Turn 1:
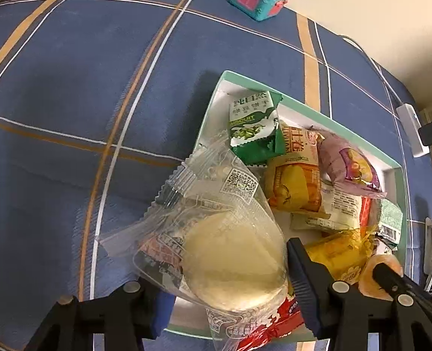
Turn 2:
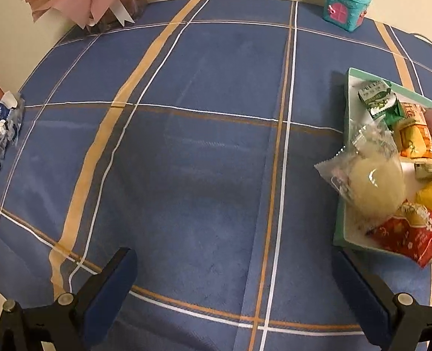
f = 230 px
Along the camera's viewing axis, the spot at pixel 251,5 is 392 mm out.
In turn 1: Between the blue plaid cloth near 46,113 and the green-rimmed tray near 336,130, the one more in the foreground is the blue plaid cloth.
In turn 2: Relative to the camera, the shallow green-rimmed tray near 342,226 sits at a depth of 172 mm.
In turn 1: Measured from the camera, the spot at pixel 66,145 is 175 mm away.
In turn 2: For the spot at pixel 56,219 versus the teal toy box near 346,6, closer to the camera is the spot at pixel 56,219.
